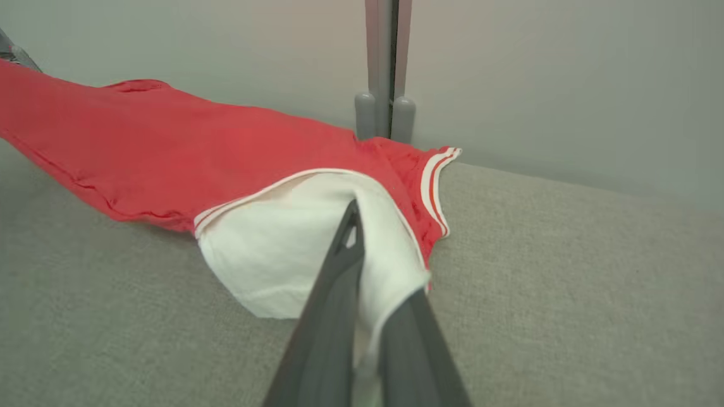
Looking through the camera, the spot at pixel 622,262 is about twenty centimetres away.
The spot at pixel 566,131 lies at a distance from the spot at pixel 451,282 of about forty-two centimetres.
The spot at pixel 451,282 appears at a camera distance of nineteen centimetres.
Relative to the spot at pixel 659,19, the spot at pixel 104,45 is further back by thirty-two centimetres.
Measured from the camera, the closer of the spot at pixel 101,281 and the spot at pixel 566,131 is the spot at pixel 101,281.
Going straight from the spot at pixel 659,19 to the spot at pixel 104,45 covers ninety-six centimetres.
